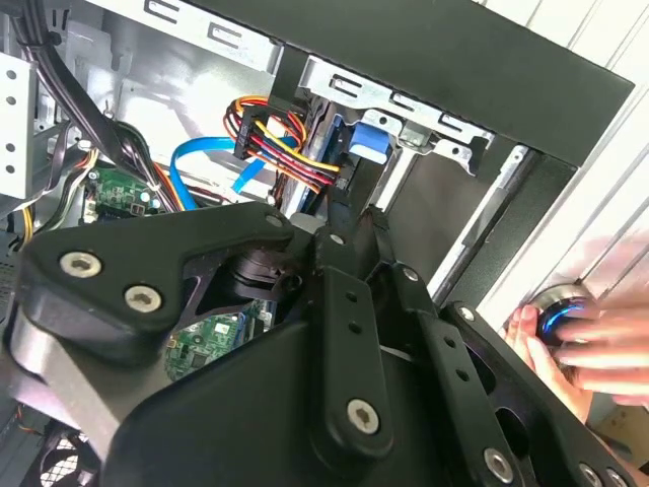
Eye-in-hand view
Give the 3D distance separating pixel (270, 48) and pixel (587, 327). About 385mm, straight-line.
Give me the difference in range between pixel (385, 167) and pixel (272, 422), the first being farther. Around 124mm, I think.
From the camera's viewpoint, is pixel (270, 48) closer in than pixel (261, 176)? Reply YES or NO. YES
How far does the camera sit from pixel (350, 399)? Looks like 64mm.
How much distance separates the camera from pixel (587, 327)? Estimated at 375mm.
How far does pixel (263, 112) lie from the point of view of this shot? Roughly 178mm from the viewpoint.
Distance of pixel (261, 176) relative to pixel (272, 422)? 301mm or so.
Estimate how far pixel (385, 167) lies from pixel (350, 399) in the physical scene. My estimate is 138mm.
